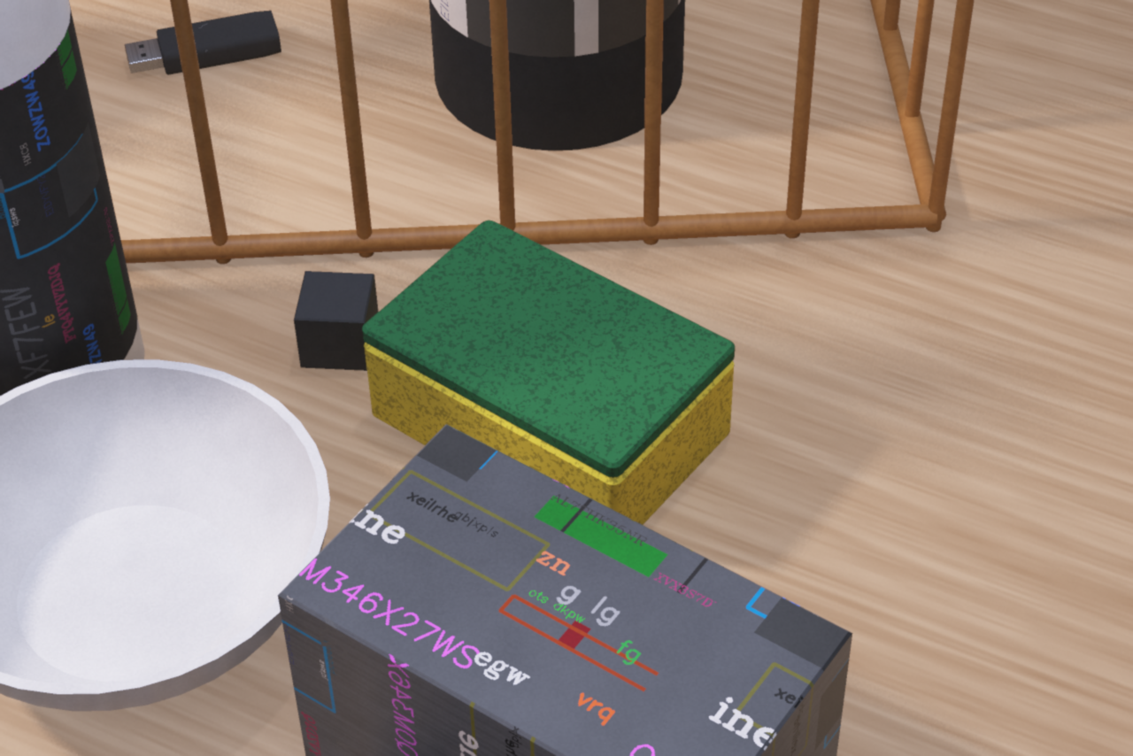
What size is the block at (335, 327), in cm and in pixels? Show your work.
True span ≈ 2.9 cm
Opposite edges: (333, 368), (338, 272)
Apparent span = sqrt((338 - 333)^2 + (368 - 272)^2) = 96 px
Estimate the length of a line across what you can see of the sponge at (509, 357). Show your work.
True span ≈ 10.2 cm
Opposite edges: (393, 299), (705, 457)
Apparent span = sqrt((705 - 393)^2 + (457 - 299)^2) = 350 px
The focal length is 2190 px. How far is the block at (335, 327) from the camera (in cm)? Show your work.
Distance = focal length * true span / apparent span = 2190 * 2.9 / 96 = 66.2 cm
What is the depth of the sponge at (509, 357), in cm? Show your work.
Distance = focal length * true span / apparent span = 2190 * 10.2 / 350 = 63.8 cm
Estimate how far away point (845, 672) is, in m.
0.521
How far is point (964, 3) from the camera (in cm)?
64.9
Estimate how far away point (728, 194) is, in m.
0.729
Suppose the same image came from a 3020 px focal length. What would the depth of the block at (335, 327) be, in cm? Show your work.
Distance = focal length * true span / apparent span = 3020 * 2.9 / 96 = 91.2 cm
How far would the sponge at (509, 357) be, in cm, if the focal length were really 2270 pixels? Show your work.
Distance = focal length * true span / apparent span = 2270 * 10.2 / 350 = 66.2 cm
